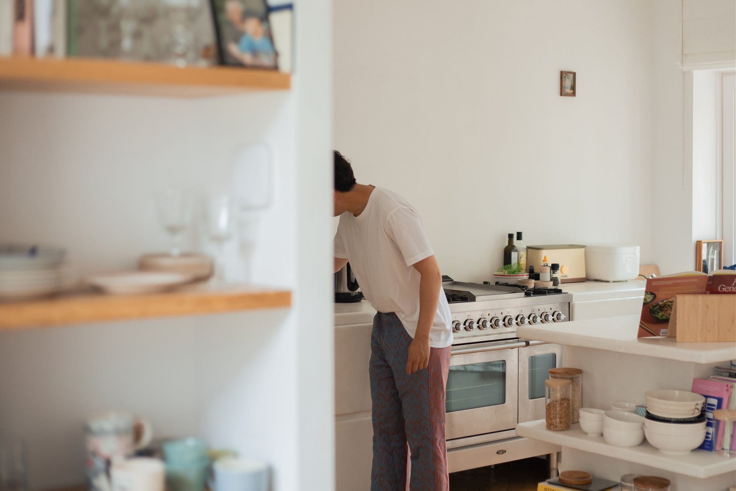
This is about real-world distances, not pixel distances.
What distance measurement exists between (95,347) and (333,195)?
4.82 ft

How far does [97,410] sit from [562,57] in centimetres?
403

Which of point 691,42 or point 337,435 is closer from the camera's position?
point 337,435

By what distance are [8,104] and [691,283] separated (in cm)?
210

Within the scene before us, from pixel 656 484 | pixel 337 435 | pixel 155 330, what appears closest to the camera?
pixel 155 330

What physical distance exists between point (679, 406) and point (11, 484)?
1.94m

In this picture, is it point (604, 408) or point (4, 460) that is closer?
point (4, 460)

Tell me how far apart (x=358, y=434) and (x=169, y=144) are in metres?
2.06

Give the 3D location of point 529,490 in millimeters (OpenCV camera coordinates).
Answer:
(832, 1263, 3818)

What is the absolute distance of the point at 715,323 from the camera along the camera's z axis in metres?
2.43

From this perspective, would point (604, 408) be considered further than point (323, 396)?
Yes

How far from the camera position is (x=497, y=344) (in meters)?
3.63

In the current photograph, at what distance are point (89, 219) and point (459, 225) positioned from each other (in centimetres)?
302

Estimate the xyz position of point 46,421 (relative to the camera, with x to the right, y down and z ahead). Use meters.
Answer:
(-0.63, 0.35, 1.45)

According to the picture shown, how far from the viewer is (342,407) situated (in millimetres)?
3211

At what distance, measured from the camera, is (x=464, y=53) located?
4.28 meters

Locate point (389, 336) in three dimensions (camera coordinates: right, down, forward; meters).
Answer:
(0.09, 0.36, 2.97)

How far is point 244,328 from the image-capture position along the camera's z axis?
1447 millimetres

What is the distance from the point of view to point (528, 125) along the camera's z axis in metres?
4.60

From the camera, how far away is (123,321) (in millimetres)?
1519

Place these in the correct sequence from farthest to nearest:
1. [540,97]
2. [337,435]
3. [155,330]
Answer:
1. [540,97]
2. [337,435]
3. [155,330]

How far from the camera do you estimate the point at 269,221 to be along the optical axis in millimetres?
1368

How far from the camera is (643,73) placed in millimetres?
5219
